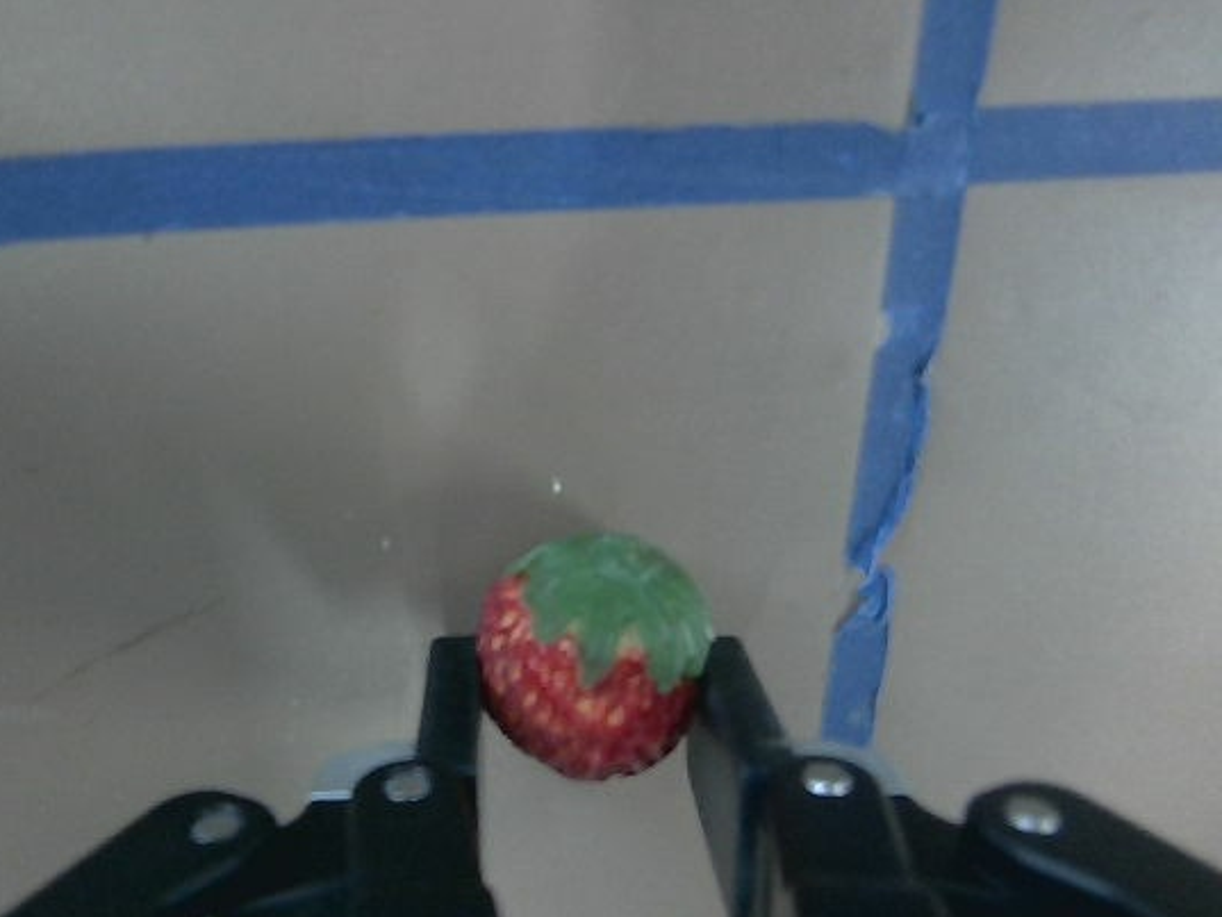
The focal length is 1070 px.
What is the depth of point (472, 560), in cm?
15.3
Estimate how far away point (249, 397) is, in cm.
13.8
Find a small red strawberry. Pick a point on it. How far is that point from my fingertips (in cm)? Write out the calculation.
Where the fingertips would meet: at (588, 706), depth: about 15.9 cm
Small red strawberry: at (592, 626), depth: about 13.9 cm
Forward = object depth - fingertip depth = 13.9 - 15.9 = -2.0 cm
Right of the fingertips: about -0.1 cm
Down from the fingertips: about -1.5 cm
Straight-line distance = sqrt(forward^2 + right^2 + down^2) = sqrt((-2.0)^2 + (-0.1)^2 + (-1.5)^2) = 2.5 cm
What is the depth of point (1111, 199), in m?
0.14
